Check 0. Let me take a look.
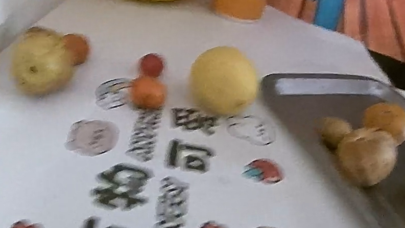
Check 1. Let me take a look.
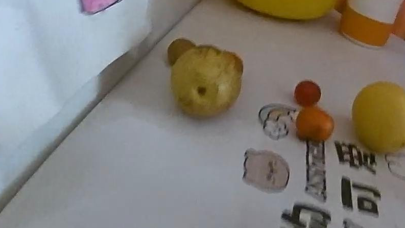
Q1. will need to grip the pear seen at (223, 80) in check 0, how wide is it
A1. 2.3 inches

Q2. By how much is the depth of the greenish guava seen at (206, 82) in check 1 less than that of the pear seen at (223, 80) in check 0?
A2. 1.7 inches

